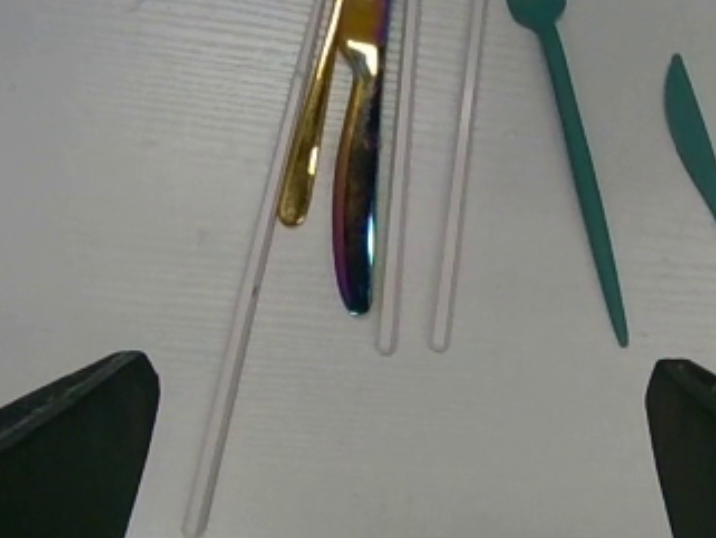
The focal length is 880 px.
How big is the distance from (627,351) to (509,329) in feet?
0.156

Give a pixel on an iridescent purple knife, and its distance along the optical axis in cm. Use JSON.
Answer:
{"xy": [366, 61], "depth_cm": 33.7}

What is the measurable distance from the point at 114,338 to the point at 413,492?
12.9cm

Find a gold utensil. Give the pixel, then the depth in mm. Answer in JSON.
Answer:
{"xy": [322, 106], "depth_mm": 340}

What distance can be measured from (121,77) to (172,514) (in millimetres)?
169

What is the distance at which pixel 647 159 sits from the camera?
0.336 m

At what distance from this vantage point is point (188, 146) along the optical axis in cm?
34.2

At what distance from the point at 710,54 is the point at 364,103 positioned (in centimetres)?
13.9

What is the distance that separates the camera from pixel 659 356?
33.5 centimetres

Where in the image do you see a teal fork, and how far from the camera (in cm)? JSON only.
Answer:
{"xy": [560, 106], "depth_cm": 33.6}

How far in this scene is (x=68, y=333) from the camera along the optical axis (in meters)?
0.342

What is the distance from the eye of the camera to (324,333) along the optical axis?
0.339 metres

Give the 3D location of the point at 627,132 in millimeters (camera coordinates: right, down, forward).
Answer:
(107, -54, 337)

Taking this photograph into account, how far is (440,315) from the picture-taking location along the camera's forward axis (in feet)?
1.100

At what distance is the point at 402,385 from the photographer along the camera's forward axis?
0.337m

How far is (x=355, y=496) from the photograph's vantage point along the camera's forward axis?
0.337m

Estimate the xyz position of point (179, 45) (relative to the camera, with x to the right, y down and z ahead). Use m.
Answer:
(-0.068, -0.086, 0.343)
